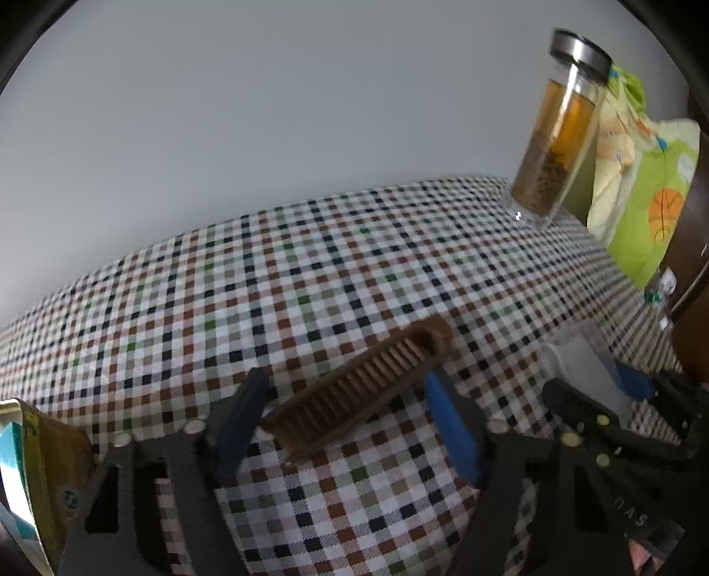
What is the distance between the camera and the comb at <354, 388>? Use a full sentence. From where the picture was taken, the comb at <354, 388> is about 10.2 cm away.
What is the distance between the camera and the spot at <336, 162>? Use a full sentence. From where the picture was taken, the spot at <336, 162> is about 19.6 cm away.
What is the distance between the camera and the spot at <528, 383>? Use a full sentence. From where the picture was taken, the spot at <528, 383> is about 12.1 cm away.
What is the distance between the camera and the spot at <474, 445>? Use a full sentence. From where the picture was taken, the spot at <474, 445> is about 6.5 cm away.
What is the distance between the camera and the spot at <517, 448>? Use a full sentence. From where the picture was taken, the spot at <517, 448> is about 6.0 cm away.
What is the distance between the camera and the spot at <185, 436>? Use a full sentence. From where the picture was taken, the spot at <185, 436> is about 6.4 cm away.
